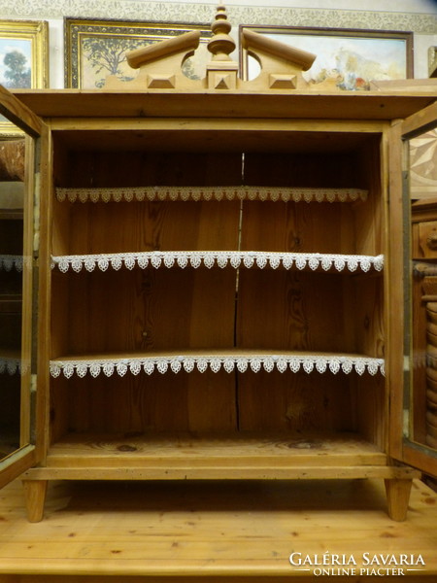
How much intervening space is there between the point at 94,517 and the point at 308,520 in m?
0.56

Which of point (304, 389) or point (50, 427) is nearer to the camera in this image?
point (50, 427)

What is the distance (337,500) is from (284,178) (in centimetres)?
101

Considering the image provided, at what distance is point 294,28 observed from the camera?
1.58 meters

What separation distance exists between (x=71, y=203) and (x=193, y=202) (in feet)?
1.31

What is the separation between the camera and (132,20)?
155cm

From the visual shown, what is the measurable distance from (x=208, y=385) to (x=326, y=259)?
0.58 m

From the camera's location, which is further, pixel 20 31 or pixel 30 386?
pixel 20 31

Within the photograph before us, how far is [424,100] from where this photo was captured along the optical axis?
109 centimetres

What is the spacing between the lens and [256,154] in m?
1.44

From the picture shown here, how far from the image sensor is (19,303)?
107 cm

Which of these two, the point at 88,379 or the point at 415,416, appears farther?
the point at 88,379

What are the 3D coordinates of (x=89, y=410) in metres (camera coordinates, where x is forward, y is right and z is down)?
(1.40, -0.42, 0.39)

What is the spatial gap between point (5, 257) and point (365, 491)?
47.2 inches

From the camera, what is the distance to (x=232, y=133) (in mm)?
1204

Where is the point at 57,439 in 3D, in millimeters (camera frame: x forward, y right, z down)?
(1268, -478, 440)

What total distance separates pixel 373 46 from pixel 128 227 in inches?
45.1

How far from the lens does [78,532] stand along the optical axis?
104 centimetres

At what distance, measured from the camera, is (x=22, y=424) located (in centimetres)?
107

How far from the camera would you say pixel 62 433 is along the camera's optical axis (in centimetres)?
133

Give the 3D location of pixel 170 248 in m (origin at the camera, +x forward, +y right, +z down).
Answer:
(1.41, -0.16, -0.14)
